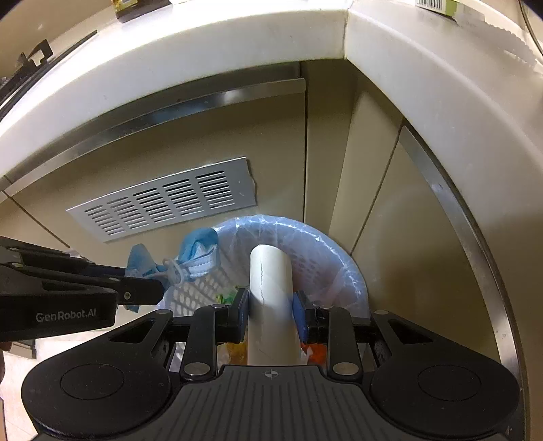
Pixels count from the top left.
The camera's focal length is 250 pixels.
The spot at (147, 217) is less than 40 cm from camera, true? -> Yes
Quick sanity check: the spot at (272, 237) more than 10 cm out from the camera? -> Yes
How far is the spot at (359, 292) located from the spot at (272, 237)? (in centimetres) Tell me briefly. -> The Euclidean distance from the spot at (359, 292) to the spot at (272, 237) measures 13.2 cm.
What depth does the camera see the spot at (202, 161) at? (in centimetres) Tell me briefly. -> Looking through the camera, the spot at (202, 161) is about 22.9 cm away.
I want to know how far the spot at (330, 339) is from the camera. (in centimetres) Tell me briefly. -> In this image, the depth of the spot at (330, 339) is roughly 7.0 cm.
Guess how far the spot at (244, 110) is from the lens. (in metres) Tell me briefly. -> The spot at (244, 110) has a depth from the camera of 0.190 m.
